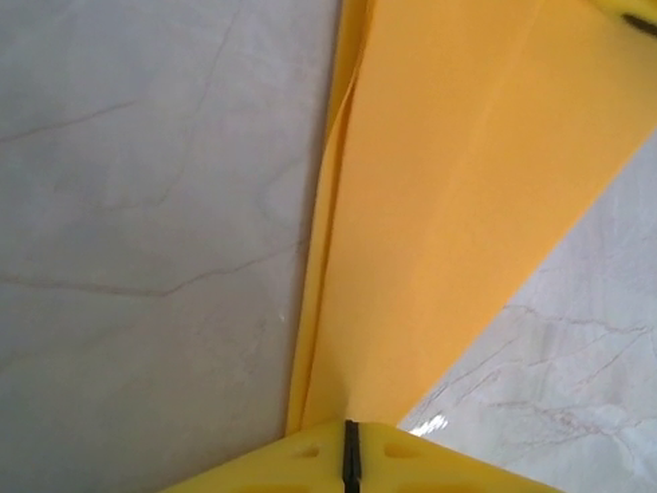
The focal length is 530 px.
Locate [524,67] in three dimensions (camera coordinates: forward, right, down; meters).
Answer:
(0.097, 0.037, -0.034)

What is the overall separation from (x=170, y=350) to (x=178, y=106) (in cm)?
3.1

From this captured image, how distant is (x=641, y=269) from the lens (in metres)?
0.151

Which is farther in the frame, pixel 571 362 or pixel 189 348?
pixel 571 362

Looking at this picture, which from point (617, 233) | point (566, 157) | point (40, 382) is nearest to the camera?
point (40, 382)

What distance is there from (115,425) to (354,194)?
0.046 meters

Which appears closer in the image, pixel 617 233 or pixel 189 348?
pixel 189 348

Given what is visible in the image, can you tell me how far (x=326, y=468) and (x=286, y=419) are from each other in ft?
0.051

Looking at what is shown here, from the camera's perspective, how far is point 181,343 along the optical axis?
0.071 metres

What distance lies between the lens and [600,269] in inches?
5.34

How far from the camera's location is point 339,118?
0.076 m

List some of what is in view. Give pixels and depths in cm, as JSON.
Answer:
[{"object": "paper", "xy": [463, 196], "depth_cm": 9.6}]

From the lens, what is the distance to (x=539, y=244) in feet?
0.379

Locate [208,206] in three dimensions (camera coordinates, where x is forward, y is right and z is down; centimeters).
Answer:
(6.9, -1.5, -0.5)

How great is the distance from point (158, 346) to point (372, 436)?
0.035 meters

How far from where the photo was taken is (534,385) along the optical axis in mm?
130

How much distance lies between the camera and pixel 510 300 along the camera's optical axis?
0.376 feet

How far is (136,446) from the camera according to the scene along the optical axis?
0.071 m
